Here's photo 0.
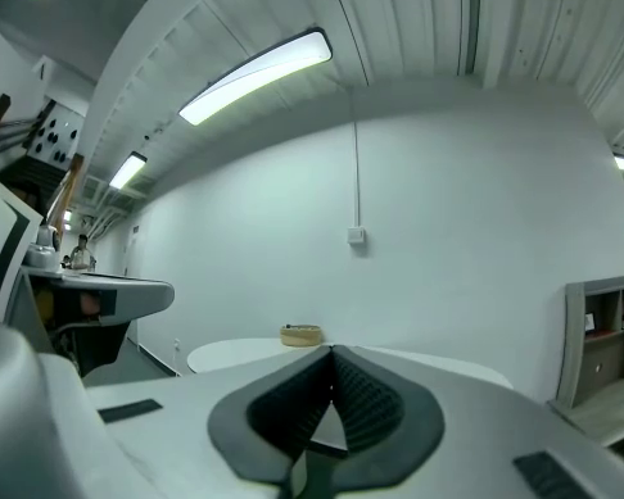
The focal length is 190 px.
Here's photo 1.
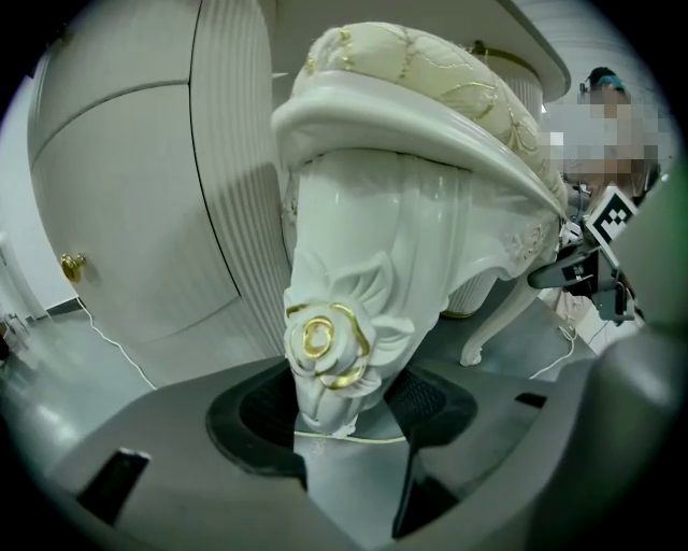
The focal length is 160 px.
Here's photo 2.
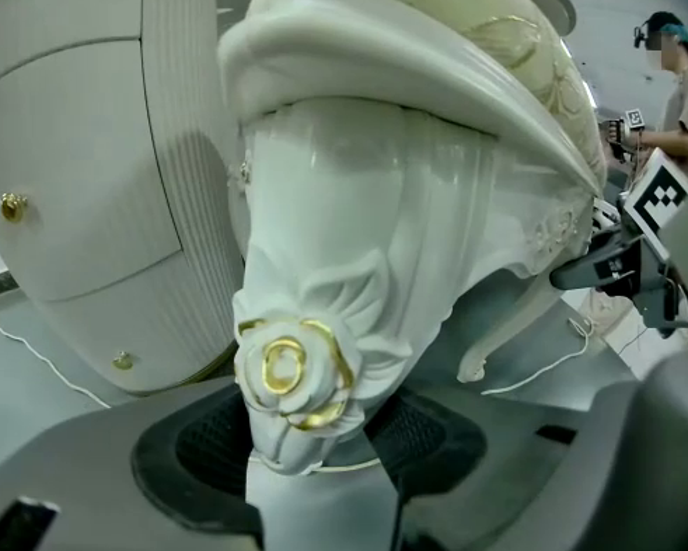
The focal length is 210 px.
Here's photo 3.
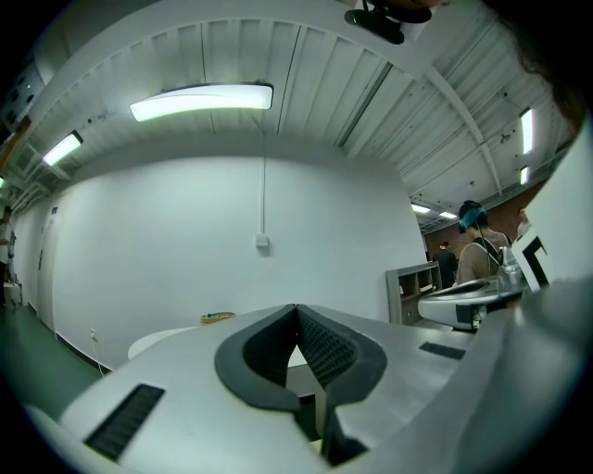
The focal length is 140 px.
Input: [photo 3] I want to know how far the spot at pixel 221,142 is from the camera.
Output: Estimated at 1.48 m.
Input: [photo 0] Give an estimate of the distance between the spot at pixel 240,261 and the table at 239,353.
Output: Around 0.90 m, point to point.
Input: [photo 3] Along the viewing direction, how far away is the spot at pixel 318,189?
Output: Estimated at 1.59 m.
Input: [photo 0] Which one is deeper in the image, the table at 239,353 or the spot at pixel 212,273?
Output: The spot at pixel 212,273, it's more distant.
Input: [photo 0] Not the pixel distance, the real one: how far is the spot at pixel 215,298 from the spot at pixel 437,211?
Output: Roughly 1.86 m in a straight line.
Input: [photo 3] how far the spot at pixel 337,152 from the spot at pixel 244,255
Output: Roughly 1.81 m.
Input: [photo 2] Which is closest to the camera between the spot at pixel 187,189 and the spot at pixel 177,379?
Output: Should be the spot at pixel 187,189.
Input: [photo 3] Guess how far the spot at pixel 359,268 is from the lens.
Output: Close to 1.32 m.
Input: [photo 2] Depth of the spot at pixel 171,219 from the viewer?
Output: It's roughly 0.18 m from the lens.
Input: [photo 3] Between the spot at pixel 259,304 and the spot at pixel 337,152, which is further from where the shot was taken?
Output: The spot at pixel 337,152 is deeper.
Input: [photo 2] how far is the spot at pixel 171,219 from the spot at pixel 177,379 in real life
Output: It's about 0.27 m.
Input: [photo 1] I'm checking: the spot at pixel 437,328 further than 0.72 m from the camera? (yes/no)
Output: No.
